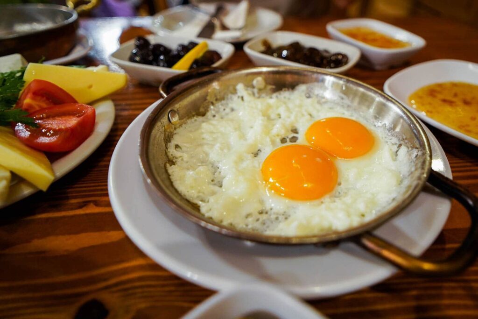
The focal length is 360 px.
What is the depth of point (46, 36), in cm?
32.9
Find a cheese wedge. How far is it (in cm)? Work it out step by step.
Location: (78, 80)
Edge pixels: (25, 72), (123, 86)
Size in the image = √((123 - 25)² + (86 - 72)²) = 99 px
True size ≈ 7.5 cm
Distance from the camera = focal length · true size / size in the image = 360 · 7.5 / 99 = 27.3 cm
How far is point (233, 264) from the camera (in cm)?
16.9
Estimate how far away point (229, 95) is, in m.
0.270
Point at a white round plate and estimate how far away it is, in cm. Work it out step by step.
Location: (258, 258)
Edge pixels: (117, 219), (423, 251)
Size in the image = √((423 - 117)² + (251 - 219)²) = 308 px
True size ≈ 14.8 cm
Distance from the camera = focal length · true size / size in the image = 360 · 14.8 / 308 = 17.3 cm
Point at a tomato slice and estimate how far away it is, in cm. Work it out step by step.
Location: (58, 127)
Edge pixels: (17, 137), (95, 118)
Size in the image = √((95 - 17)² + (137 - 118)²) = 80 px
True size ≈ 5.1 cm
Distance from the camera = focal length · true size / size in the image = 360 · 5.1 / 80 = 22.9 cm
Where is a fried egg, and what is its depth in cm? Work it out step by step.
Location: (286, 162)
Edge pixels: (168, 155), (411, 168)
Size in the image = √((411 - 168)² + (168 - 155)²) = 243 px
True size ≈ 14.8 cm
Distance from the camera = focal length · true size / size in the image = 360 · 14.8 / 243 = 21.9 cm
